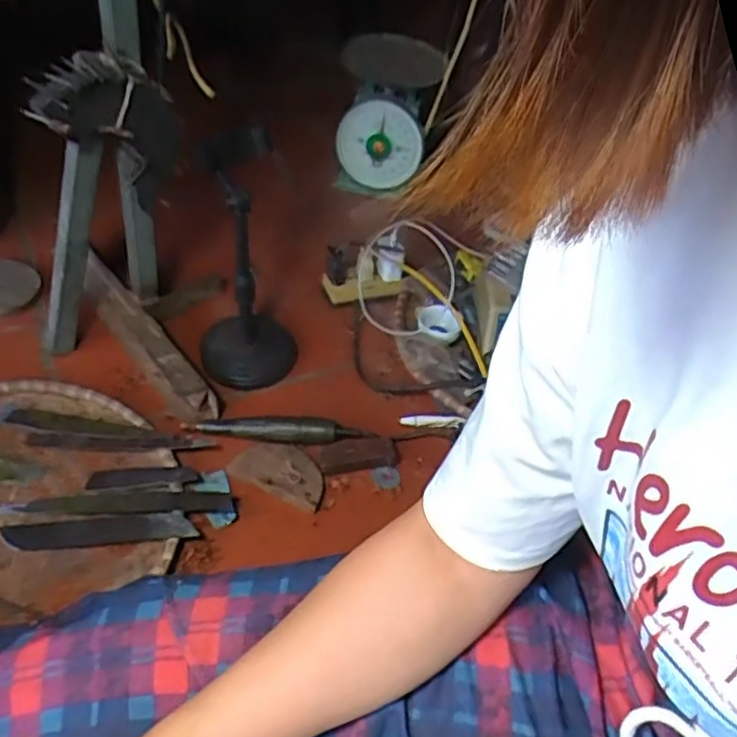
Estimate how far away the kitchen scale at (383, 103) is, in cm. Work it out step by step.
Edge pixels: (395, 33), (383, 193)
Physical size across the view ~ 24.3 cm
Size in pixels = sqrt((395 - 383)**2 + (193 - 33)**2) = 160 px
Focal length ~ 690 px
Depth = focal length * physical size / size in pixels = 690 * 24.3 / 160 = 104.8 cm
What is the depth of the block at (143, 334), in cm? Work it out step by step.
Edge pixels: (87, 253), (218, 417)
Physical size across the view ~ 24.3 cm
Size in pixels = sqrt((218 - 87)**2 + (417 - 253)**2) = 210 px
Depth = focal length * physical size / size in pixels = 690 * 24.3 / 210 = 79.8 cm
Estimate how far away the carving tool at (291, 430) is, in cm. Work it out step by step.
Edge pixels: (199, 432), (370, 433)
Physical size across the view ~ 18.3 cm
Size in pixels = sqrt((370 - 199)**2 + (433 - 432)**2) = 171 px
Depth = focal length * physical size / size in pixels = 690 * 18.3 / 171 = 73.8 cm
